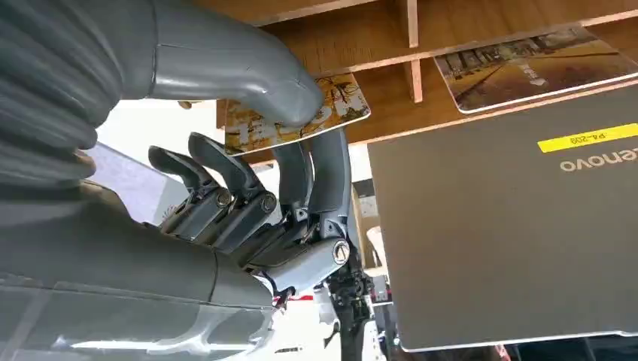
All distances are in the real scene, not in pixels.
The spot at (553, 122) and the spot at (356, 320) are 192.1cm apart.
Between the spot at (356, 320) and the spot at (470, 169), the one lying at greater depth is the spot at (356, 320).
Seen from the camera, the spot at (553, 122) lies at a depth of 28.0cm.
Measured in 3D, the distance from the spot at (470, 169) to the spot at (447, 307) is 11.8cm.
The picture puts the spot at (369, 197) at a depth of 303.5cm.
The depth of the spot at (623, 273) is 20.6cm.
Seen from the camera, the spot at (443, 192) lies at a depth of 27.2cm.
